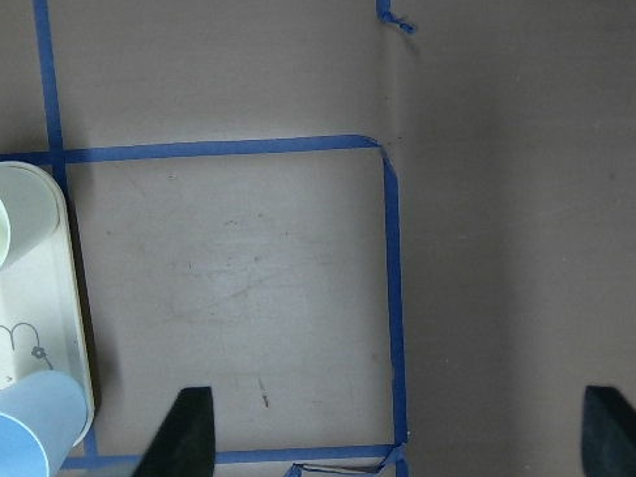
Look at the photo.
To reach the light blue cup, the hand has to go left.
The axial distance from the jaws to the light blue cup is 26.2 cm.
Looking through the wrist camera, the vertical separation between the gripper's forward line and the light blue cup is 16.5 cm down.
